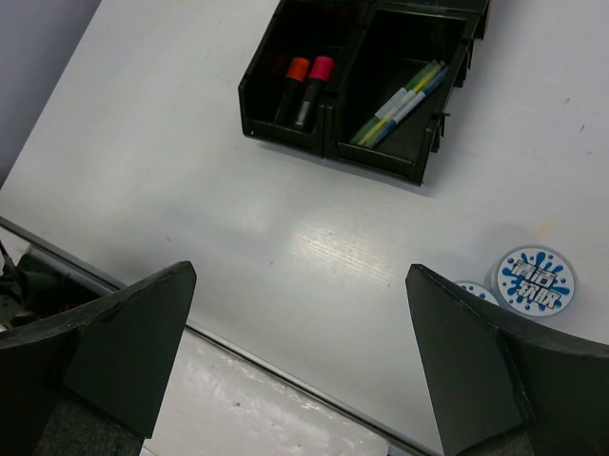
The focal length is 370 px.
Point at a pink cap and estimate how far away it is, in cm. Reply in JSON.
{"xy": [324, 64], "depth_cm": 49.5}
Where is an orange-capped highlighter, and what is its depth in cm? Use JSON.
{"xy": [297, 73], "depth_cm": 50.3}
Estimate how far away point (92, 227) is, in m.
0.569
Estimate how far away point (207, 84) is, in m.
0.568
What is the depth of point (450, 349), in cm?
10.3
